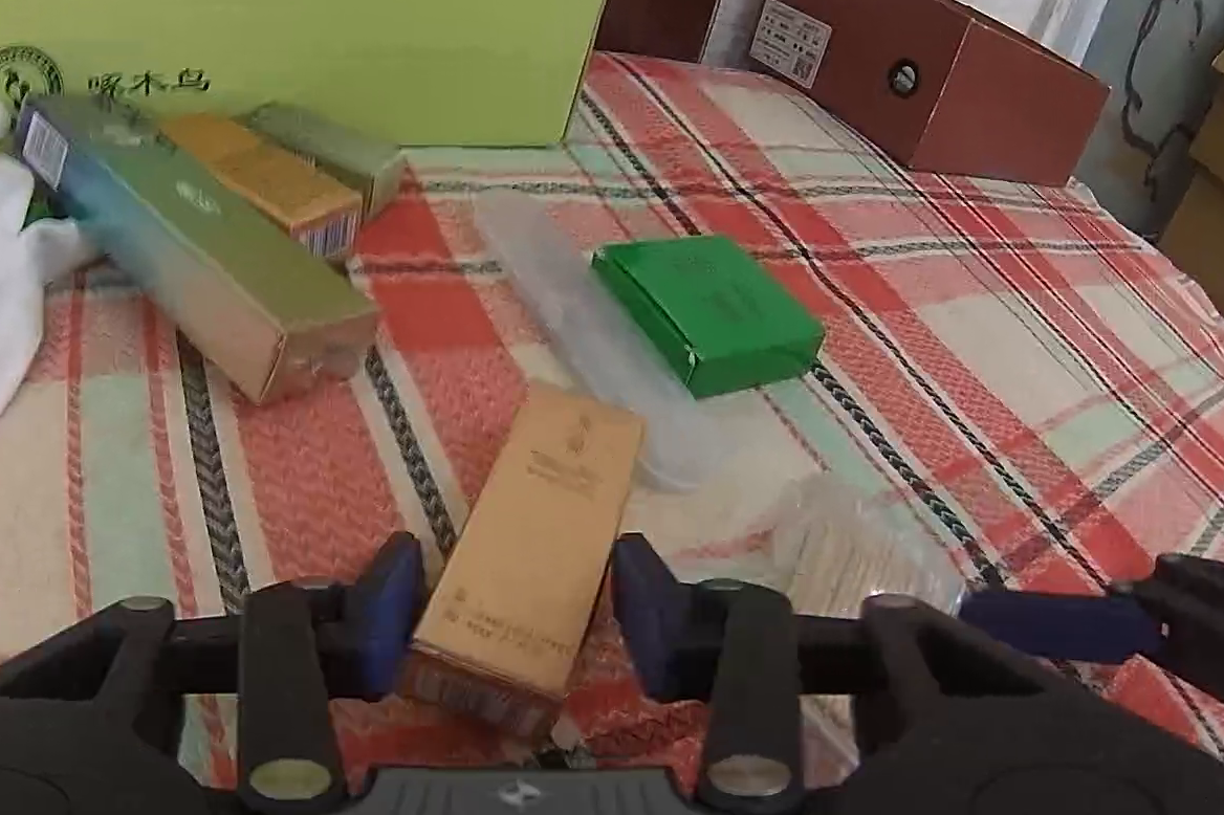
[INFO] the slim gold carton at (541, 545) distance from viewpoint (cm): 14.2
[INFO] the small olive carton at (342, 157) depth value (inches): 10.1
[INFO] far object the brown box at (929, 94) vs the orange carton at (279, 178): brown box
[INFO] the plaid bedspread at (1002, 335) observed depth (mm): 326
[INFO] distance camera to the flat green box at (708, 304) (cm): 24.3
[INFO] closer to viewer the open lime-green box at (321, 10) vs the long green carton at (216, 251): long green carton
